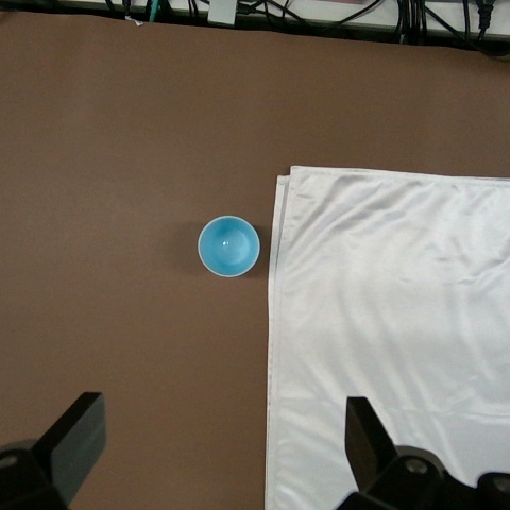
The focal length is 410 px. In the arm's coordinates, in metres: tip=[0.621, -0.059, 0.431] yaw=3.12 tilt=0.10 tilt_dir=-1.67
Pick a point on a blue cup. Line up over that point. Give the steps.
Blue cup: pixel (228, 244)
Spot straight below the gripper: (243, 305)
Error right in the image ≈ -0.019 m
Error up in the image ≈ 0.088 m
Image right, in the arm's axes = (cos(yaw), sin(yaw)) = (cos(3.12), sin(3.12)) = (-1.000, 0.022)
Image up, in the arm's axes = (-sin(yaw), cos(yaw)) = (-0.022, -1.000)
Move = error right * image right + error up * image up = -0.019 * (-1.000, 0.022) + 0.088 * (-0.022, -1.000) = (0.017, -0.088) m
Goal = tip + move = (0.621, -0.059) + (0.017, -0.088) = (0.638, -0.147) m
Length of the move = sqrt(0.017^2 + (-0.088)^2) = 0.090 m
Lined up to begin with (within 0.02 m)? 0.090 >= 0.02, so no
